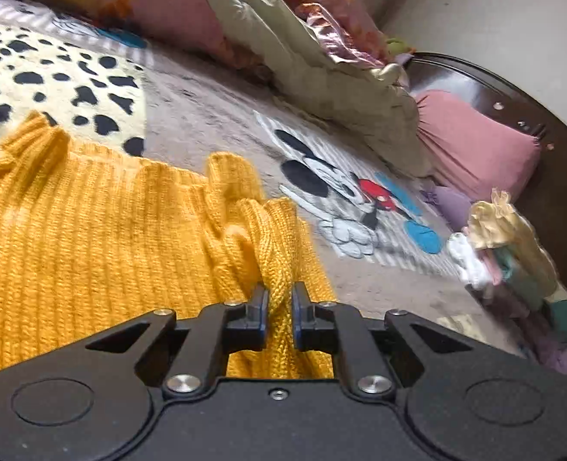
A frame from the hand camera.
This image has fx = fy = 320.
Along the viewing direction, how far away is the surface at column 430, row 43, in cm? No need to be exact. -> 131 cm
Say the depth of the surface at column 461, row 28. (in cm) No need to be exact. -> 118 cm
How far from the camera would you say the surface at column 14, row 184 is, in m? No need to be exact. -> 0.12 m
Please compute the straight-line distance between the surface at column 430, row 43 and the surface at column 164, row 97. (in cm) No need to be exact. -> 155 cm
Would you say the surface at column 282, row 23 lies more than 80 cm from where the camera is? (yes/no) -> no
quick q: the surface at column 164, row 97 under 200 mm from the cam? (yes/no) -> no
